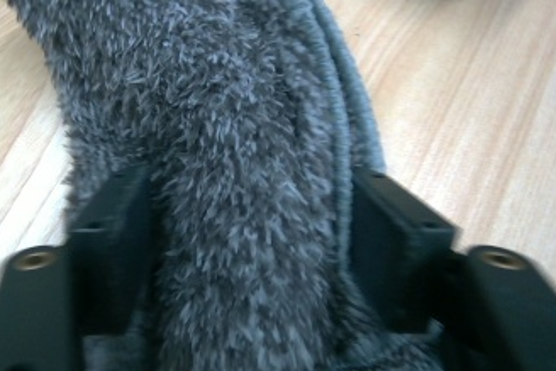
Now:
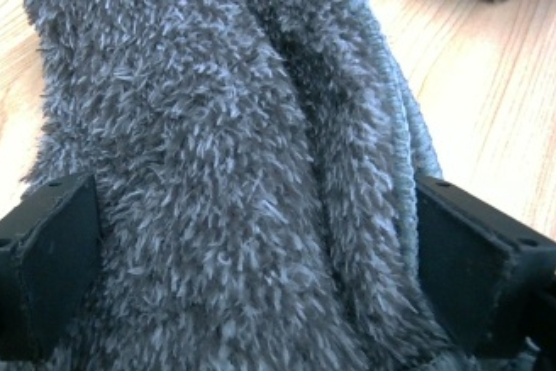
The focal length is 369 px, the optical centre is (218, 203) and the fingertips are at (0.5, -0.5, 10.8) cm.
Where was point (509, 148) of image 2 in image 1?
[454, 144]
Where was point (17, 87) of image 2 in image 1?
out of view
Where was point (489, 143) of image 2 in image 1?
[436, 139]
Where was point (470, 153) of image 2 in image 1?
[418, 148]
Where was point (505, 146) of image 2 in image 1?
[451, 143]
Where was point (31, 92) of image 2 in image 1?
[4, 78]
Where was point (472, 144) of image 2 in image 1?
[420, 140]
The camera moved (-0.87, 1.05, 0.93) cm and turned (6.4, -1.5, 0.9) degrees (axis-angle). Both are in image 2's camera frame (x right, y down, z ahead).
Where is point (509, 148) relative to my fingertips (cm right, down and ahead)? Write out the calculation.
Match in image 1: (454, 144)
Lens distortion: small
Corrected for the turn = (454, 144) rotated by (-6.4, 1.5, -0.9) degrees = (464, 181)
Shift in x = 464 - 509 = -45 px
Pixels from centre = 464 - 218 = 246 px
Depth = (focal length * move right - pixels from centre * move ahead) / shift = (369 * (-0.87) - 246 * 0.93) / (-45) = (-321.03 - 228.78) / (-45) = -549.81 / (-45) = 12.2 cm
Right of the camera = (x - centre x) * depth / focal length = (509 - 218) * 12.2 / 369 = 9.6 cm
Down from the camera = (y - centre y) * depth / focal length = (148 - 203) * 12.2 / 369 = -1.8 cm
From the fingertips = (right, down, depth) - fingertips = (9.6, -1.8, 12.2) - (0.5, -0.5, 10.8) = (9.1, -1.3, 1.4) cm
Is that point where the fingertips would close? no
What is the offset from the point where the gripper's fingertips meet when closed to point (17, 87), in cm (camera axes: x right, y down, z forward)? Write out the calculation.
Match in image 1: out of view, so can't triangulate
Depth by eye: about 13.1 cm
Right of the camera = (x - centre x) * depth / focal length = (17 - 218) * 13.1 / 369 = -7.1 cm
Down from the camera = (y - centre y) * depth / focal length = (87 - 203) * 13.1 / 369 = -4.1 cm
From the fingertips = (right, down, depth) - fingertips = (-7.1, -4.1, 13.1) - (0.5, -0.5, 10.8) = (-7.6, -3.6, 2.3) cm
Is that point where the fingertips would close? no
